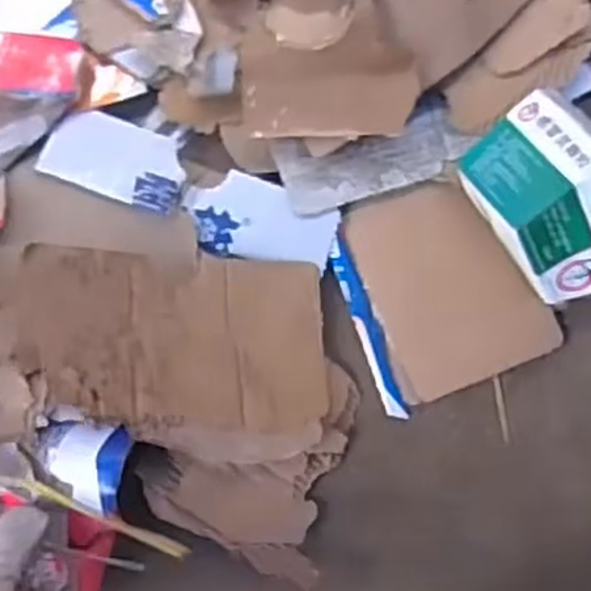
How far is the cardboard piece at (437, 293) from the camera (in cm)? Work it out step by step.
Endpoints: (412, 189), (487, 382)
Physical size ≈ 15.4 cm
Size in the image = √((487 - 412)² + (382 - 189)²) = 207 px
Focal length ≈ 860 px
Distance from the camera = focal length × physical size / size in the image = 860 × 15.4 / 207 = 64.0 cm
